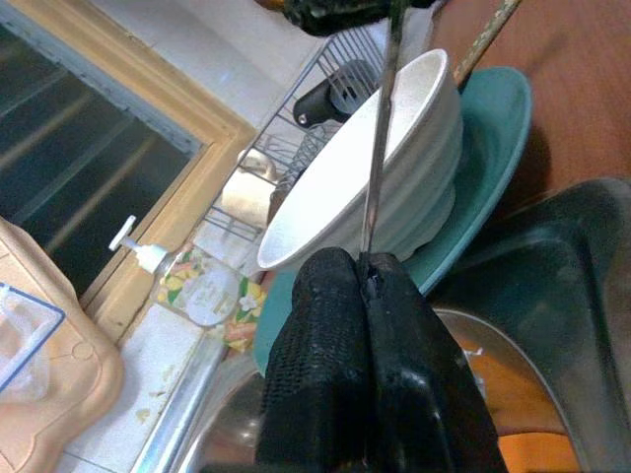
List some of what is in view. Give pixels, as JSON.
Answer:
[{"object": "thin dark utensil", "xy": [380, 137]}]

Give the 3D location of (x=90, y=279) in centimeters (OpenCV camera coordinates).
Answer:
(-32.3, 5.6, 55.6)

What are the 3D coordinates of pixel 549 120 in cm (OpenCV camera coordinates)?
(13.3, -6.9, 22.6)

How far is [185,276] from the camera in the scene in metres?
0.421

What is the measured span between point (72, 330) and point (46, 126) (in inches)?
14.41

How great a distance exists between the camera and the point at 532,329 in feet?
0.504

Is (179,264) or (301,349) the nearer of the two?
(301,349)

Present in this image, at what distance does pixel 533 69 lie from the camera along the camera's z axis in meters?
0.274

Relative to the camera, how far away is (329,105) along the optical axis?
0.523 m

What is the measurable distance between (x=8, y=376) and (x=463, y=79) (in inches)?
18.33

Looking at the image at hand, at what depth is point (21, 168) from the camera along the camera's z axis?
58.1 cm

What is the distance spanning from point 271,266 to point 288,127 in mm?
622

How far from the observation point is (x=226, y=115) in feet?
2.377

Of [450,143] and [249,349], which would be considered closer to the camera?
[450,143]

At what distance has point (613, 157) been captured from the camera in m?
0.176

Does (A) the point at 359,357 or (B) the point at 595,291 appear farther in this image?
(B) the point at 595,291

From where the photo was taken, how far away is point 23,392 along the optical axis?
392 mm

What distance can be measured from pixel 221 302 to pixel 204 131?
1.354ft
